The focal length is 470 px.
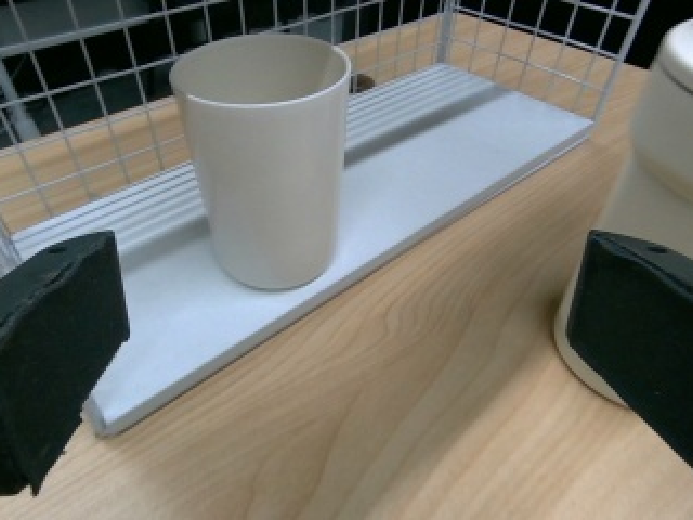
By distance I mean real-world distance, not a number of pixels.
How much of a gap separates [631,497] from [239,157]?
19.9 centimetres

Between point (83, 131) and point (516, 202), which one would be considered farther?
point (83, 131)

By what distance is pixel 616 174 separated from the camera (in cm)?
35.5

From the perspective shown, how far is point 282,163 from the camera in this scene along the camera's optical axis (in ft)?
0.591

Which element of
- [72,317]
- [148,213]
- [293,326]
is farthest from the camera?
[148,213]

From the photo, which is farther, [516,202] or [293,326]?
[516,202]

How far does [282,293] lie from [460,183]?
0.146 metres

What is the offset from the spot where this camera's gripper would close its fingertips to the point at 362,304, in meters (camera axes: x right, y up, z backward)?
(0.006, -0.021, -0.136)

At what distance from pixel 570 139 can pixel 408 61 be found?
0.204 m

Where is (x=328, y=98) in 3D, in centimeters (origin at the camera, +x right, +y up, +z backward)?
(-0.7, 5.9, -17.2)

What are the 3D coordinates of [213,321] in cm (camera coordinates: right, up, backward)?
(-6.3, -2.9, -21.7)

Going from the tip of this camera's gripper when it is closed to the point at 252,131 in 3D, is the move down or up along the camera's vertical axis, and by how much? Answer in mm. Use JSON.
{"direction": "up", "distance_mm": 49}

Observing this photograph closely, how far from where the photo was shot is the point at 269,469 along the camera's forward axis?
186 millimetres

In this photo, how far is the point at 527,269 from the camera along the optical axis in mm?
273

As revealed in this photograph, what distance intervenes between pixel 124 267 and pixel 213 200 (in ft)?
0.248

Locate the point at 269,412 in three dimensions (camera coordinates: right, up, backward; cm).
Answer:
(-3.4, -6.6, -20.3)

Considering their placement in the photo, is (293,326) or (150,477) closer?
(150,477)

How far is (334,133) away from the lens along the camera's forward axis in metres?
0.188

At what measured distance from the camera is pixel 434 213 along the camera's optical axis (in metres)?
0.283

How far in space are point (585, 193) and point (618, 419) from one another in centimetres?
17.6

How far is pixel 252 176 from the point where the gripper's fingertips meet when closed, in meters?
0.088

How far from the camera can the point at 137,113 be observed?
0.390m

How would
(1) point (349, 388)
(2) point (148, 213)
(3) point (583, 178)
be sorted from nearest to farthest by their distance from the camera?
(1) point (349, 388) < (2) point (148, 213) < (3) point (583, 178)

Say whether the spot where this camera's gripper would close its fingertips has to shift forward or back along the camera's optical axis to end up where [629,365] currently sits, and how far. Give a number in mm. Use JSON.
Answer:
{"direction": "back", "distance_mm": 35}

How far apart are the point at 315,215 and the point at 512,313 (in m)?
0.117

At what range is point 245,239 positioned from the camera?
20.9 centimetres

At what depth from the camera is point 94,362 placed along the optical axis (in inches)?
2.89
